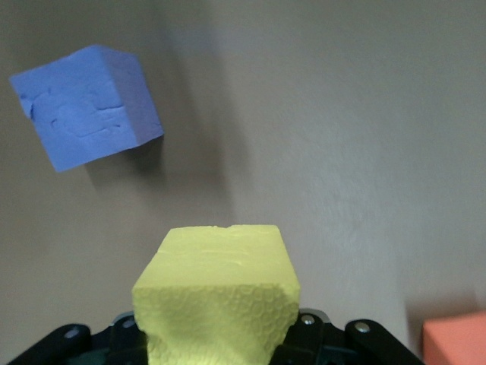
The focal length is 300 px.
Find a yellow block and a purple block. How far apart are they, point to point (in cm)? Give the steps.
Yellow block: pixel (216, 293), depth: about 10.3 cm
Purple block: pixel (86, 102), depth: about 17.4 cm
Difference across the image: about 12.1 cm
Depth difference = 17.4 - 10.3 = 7.1 cm
Total distance = sqrt(difference across the image^2 + depth difference^2) = sqrt(12.1^2 + 7.1^2) = 14.0 cm
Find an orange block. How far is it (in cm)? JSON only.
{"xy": [454, 340], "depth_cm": 26.0}
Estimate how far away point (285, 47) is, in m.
0.22
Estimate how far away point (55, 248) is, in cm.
26.9
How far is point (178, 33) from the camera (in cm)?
21.7
